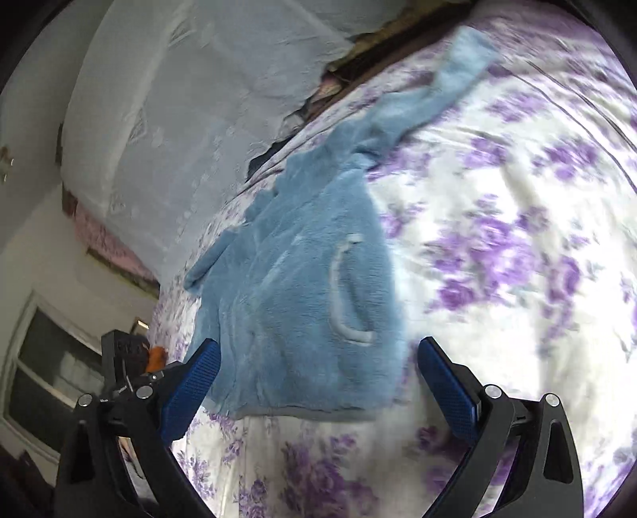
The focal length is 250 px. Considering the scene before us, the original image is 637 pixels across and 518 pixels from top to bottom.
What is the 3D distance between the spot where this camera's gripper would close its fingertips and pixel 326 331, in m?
0.02

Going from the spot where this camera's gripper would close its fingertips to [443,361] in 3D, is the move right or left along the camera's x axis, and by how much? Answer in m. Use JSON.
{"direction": "right", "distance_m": 0.050}

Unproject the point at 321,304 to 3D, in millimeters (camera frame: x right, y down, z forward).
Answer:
(1, 21, 153)

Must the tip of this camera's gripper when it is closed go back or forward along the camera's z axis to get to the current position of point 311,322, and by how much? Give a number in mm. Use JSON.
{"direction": "forward", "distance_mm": 23}

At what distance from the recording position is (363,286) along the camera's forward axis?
14.6 centimetres

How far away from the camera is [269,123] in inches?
27.43

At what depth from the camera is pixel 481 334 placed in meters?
0.10

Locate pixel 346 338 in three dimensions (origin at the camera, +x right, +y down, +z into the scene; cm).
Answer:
(1.5, 3.8, 13.5)

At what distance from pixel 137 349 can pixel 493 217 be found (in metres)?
0.47

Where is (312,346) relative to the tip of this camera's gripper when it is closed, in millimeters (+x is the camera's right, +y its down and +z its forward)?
(-6, 10, 18)

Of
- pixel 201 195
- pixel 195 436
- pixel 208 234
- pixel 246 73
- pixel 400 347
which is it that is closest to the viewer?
pixel 400 347

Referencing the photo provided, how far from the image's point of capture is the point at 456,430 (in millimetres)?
65

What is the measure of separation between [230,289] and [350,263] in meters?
0.21

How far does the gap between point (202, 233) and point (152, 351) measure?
0.65m

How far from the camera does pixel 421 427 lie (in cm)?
9.2

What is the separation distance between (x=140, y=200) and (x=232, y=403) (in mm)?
1149

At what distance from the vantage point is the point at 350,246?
0.17 meters

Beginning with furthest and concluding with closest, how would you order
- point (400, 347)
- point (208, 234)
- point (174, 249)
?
point (174, 249)
point (208, 234)
point (400, 347)

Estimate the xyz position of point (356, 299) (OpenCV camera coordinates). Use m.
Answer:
(0.021, 0.017, 0.144)

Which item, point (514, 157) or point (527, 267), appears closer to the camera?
point (527, 267)

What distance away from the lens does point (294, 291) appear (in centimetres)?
17.5

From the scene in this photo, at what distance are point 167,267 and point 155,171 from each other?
0.54 meters

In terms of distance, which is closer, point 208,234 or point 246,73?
point 246,73

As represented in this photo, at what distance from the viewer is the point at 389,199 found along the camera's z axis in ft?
0.67

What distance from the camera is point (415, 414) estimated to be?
98mm

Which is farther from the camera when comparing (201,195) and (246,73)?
(201,195)

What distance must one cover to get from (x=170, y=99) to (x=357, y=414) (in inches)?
40.25
